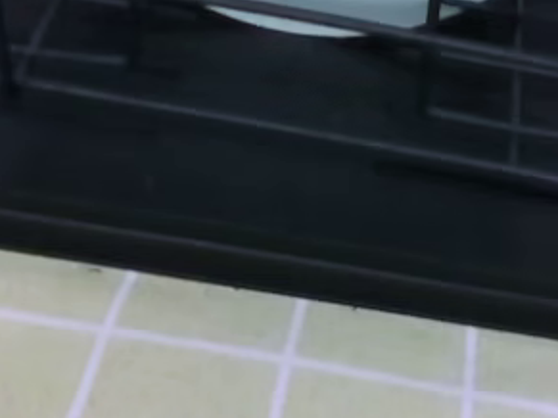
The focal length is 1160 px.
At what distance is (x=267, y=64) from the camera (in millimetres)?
377

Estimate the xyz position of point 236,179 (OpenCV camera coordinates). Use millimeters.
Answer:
(-12, -9, 338)

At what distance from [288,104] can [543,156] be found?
0.264 ft

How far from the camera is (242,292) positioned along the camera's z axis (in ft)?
1.053

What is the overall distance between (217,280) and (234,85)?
0.242ft

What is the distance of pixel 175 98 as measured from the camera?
0.361 m

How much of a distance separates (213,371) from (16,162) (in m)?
0.087

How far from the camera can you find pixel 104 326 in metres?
0.309

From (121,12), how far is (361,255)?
12.7 centimetres

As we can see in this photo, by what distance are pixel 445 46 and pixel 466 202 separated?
0.150 ft

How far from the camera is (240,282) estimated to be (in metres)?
0.323

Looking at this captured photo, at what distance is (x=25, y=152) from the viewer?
13.38 inches

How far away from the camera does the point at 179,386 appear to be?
297 millimetres

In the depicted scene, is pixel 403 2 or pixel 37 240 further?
pixel 403 2

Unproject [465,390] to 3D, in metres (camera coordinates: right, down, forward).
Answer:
(0.048, 0.047, 0.304)

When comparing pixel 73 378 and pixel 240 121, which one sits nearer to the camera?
pixel 73 378

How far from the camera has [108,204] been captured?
32.8 centimetres

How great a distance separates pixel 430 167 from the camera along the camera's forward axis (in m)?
0.345

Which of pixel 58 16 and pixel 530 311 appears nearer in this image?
pixel 530 311

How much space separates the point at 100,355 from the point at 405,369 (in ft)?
0.257

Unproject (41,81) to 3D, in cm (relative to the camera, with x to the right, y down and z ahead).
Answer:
(-7.2, -3.9, 35.7)
